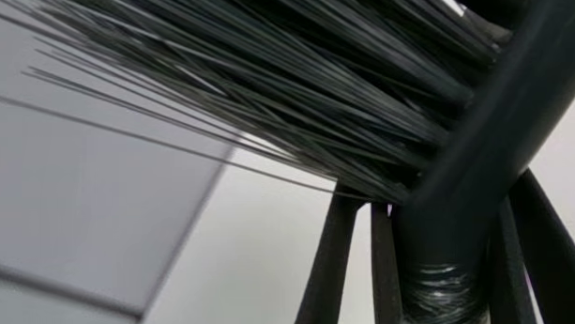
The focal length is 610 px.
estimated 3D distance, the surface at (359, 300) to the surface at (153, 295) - 4.7 inches
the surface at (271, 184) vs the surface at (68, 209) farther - The surface at (271, 184)
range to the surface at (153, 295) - 13.8 inches
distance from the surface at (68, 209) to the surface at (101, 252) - 1.2 inches
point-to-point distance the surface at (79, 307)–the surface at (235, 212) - 3.6 inches
